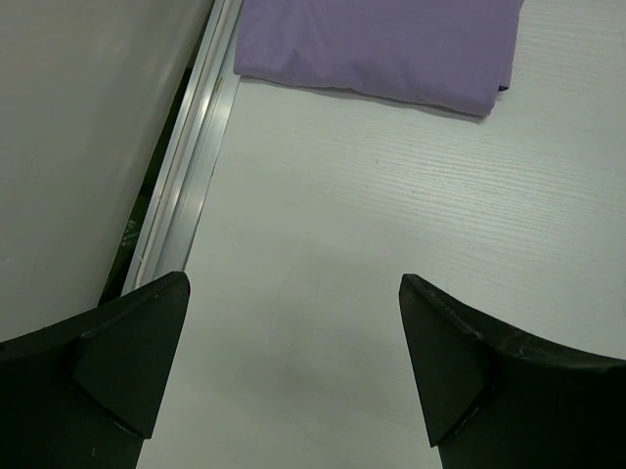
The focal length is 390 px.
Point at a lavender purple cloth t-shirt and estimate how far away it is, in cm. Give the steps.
Pixel: (381, 44)
Edge pixels: (235, 58), (513, 58)
Span in pixels = 513 - 235 = 278 px
Actual span ~ 23.3 cm
Distance = focal length * actual span / span in pixels = 390 * 23.3 / 278 = 32.7 cm
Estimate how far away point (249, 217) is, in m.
0.366
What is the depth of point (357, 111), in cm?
34.5
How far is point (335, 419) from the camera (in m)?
0.344
